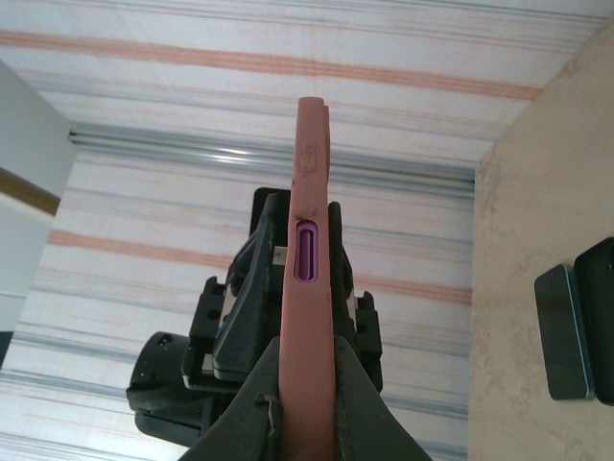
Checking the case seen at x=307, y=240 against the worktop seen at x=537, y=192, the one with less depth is the case.
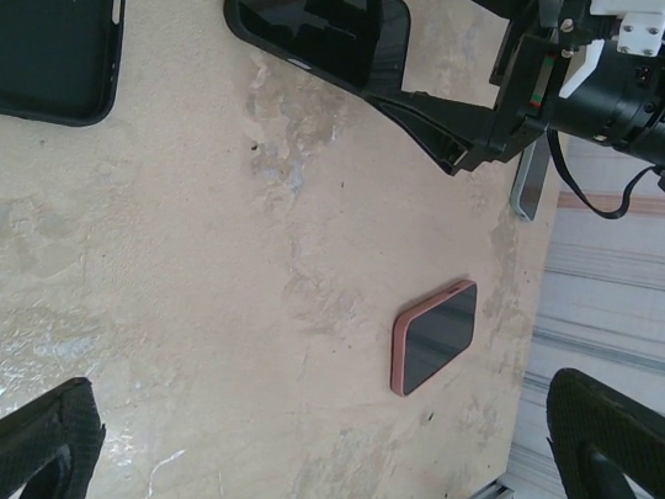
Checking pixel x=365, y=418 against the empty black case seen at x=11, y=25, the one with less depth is the empty black case seen at x=11, y=25.
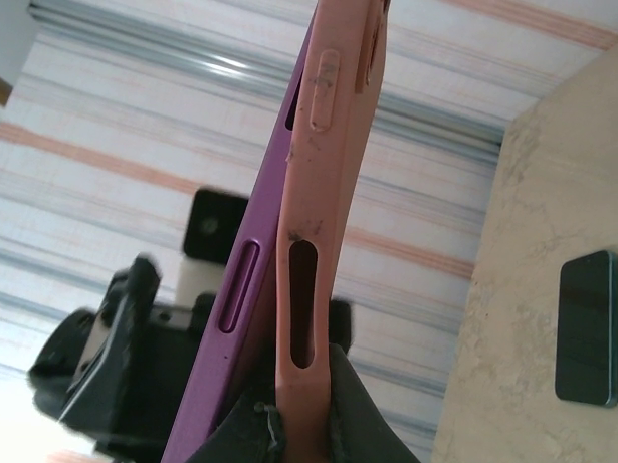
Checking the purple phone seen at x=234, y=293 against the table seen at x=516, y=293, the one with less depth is the purple phone.
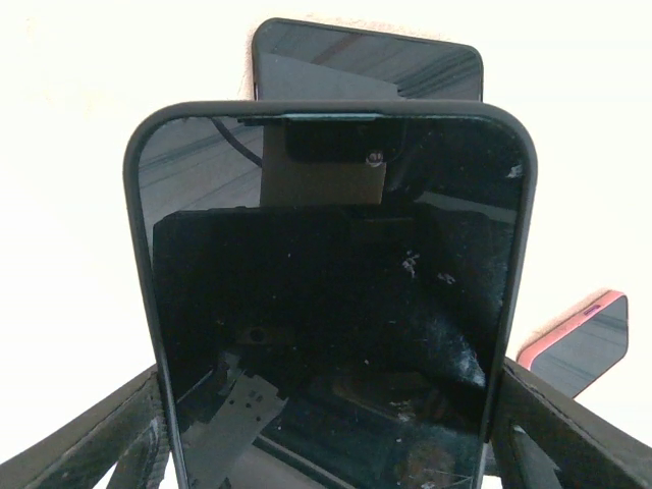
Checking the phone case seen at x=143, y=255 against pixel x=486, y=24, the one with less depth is the phone case seen at x=143, y=255.
